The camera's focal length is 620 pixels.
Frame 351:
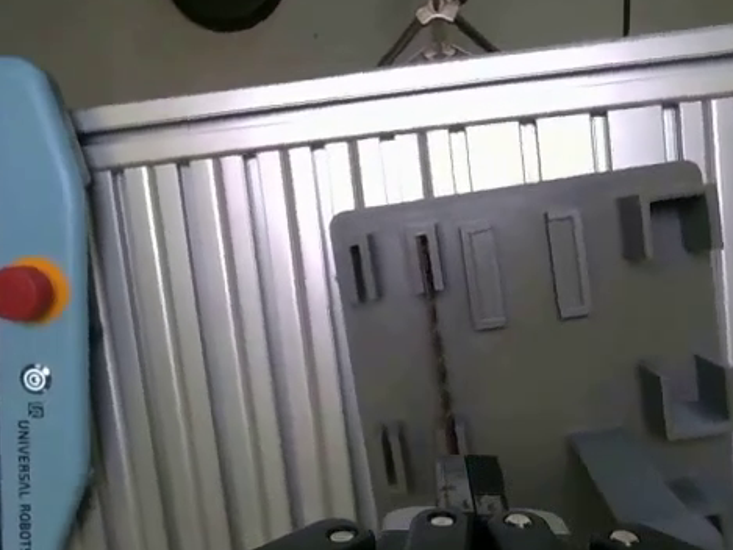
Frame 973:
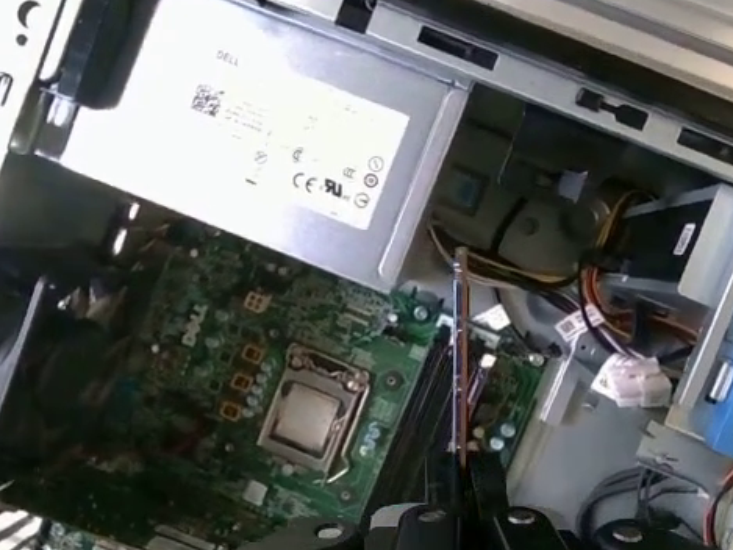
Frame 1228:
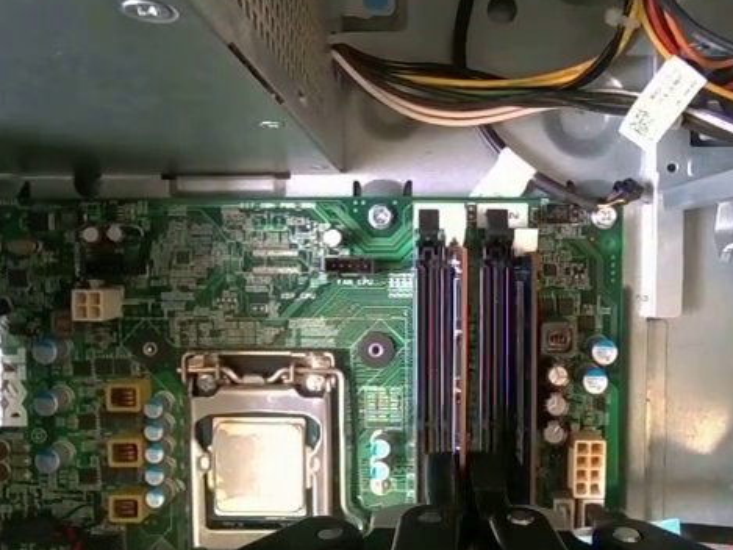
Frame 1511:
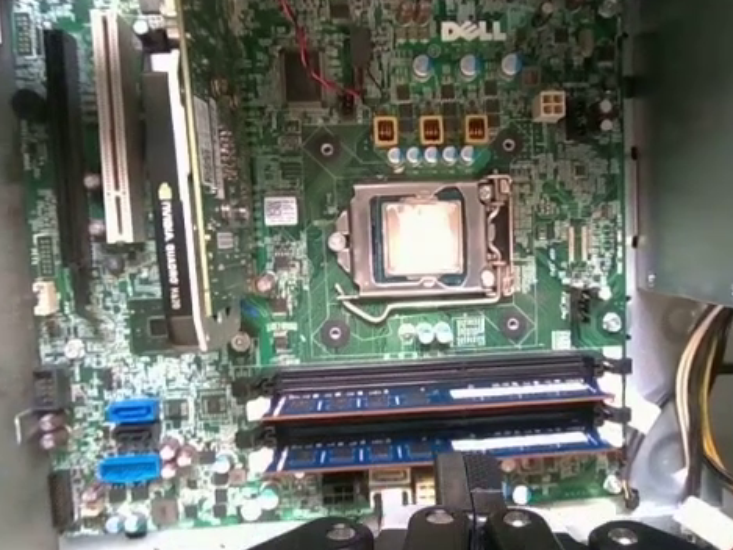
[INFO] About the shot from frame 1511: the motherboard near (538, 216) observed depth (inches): 10.1
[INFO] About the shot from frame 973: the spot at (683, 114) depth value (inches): 7.6
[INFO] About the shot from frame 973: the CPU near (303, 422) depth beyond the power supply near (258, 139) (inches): 5.6
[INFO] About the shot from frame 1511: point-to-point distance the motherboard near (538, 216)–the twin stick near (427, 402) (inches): 3.6
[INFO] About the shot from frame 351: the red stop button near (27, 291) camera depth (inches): 12.9
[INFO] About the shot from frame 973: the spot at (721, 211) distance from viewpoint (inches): 8.0
